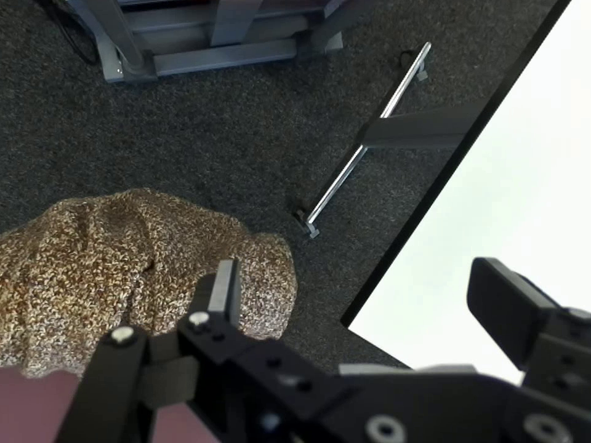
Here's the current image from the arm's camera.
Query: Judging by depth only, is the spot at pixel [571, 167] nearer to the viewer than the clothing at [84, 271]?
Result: no
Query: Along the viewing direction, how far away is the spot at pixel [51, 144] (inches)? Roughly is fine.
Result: 41
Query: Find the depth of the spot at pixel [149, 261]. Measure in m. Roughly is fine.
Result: 0.41
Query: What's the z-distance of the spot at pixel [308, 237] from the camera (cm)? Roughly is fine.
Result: 126
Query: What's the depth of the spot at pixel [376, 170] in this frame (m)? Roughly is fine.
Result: 1.28
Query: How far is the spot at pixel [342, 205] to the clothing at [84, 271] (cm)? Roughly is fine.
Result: 95
